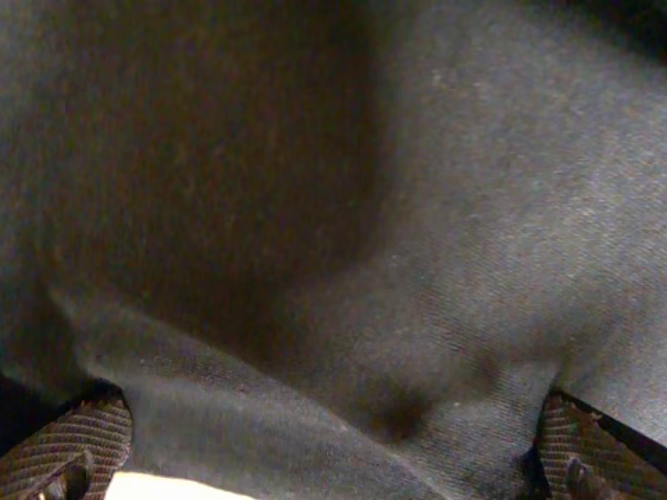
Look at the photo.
(1) left/right + up/down from the gripper axis to the black garment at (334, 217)
I need it in mm. Tell me briefly.
Solution: It needs 1 mm to the right and 43 mm up.
(2) Where along the depth axis is the black garment, counting from the camera? I need it in mm. Tell me briefly.
Solution: Somewhere near 79 mm.
